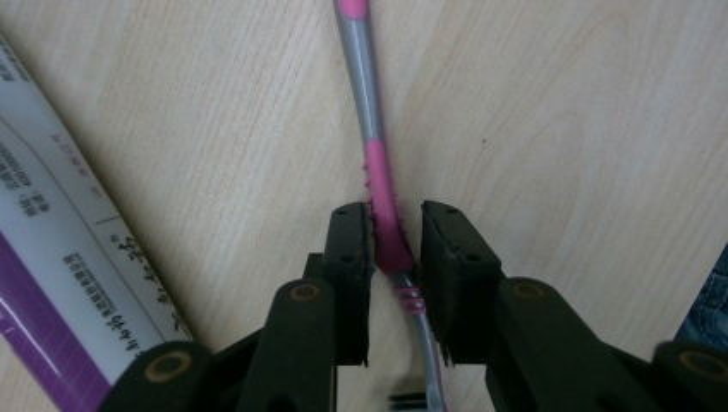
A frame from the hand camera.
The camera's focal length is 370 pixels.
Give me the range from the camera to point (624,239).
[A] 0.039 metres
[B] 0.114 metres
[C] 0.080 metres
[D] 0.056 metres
[B]

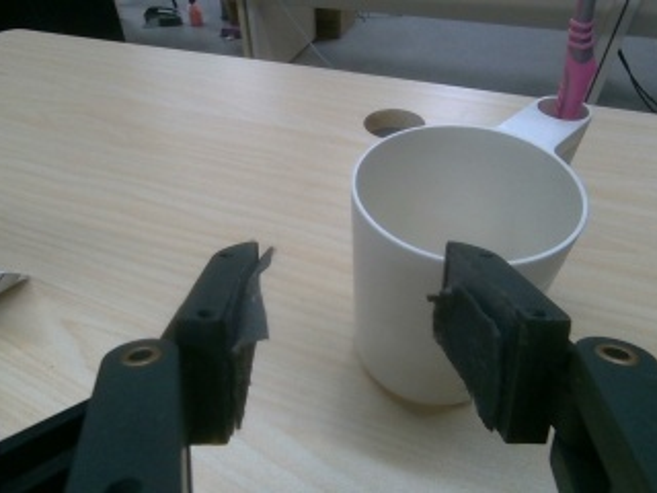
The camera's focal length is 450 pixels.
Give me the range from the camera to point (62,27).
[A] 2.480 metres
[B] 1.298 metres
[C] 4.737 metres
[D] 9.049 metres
[B]

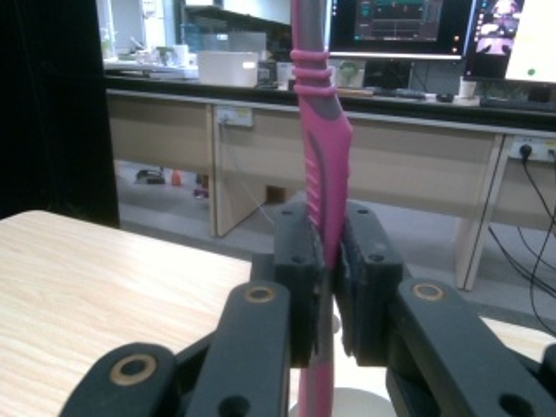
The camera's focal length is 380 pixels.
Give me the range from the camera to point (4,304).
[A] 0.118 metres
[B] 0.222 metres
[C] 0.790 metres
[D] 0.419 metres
[D]

